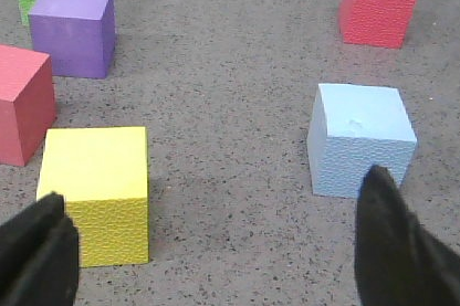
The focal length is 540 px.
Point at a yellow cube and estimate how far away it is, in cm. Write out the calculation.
Location: (92, 166)
Edge pixels: (91, 128), (93, 265)
Size in the image = √((93 - 91)² + (265 - 128)²) = 137 px
True size ≈ 8.3 cm
Distance = focal length × true size / size in the image = 540 × 8.3 / 137 = 32.7 cm
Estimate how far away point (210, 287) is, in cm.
32.9
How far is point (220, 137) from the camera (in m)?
0.438
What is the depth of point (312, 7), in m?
0.636
